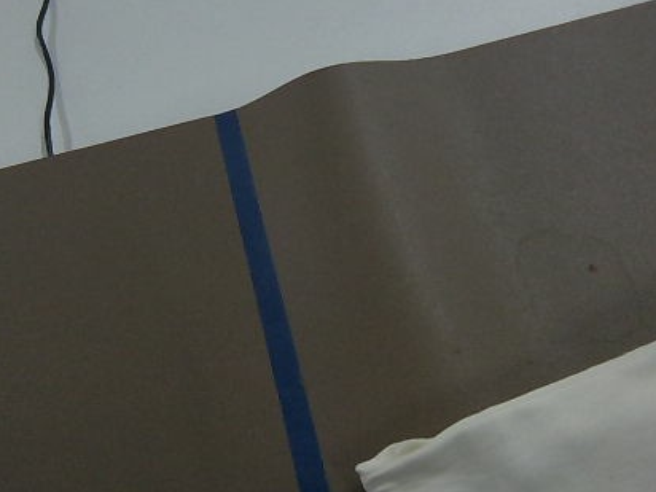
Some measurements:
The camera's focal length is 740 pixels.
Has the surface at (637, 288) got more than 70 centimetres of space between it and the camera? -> no
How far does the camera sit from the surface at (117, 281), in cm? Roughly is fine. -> 30
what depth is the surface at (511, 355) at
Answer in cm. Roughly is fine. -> 27
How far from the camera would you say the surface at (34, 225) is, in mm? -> 312
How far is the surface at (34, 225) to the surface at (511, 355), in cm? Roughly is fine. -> 20
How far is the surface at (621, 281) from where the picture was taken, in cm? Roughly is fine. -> 28
